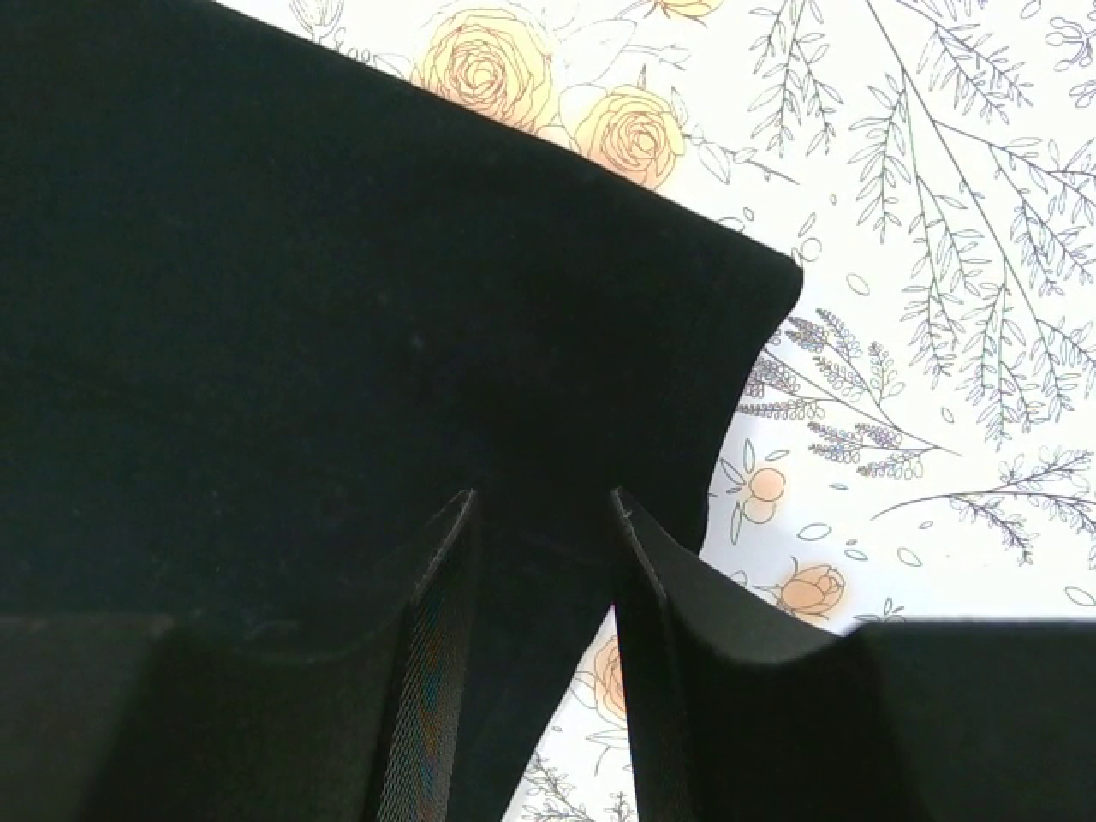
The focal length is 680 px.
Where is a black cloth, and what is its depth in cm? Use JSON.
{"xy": [314, 266], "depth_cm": 18.2}
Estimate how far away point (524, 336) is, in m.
0.186
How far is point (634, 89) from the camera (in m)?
0.172
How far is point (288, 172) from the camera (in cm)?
17.6
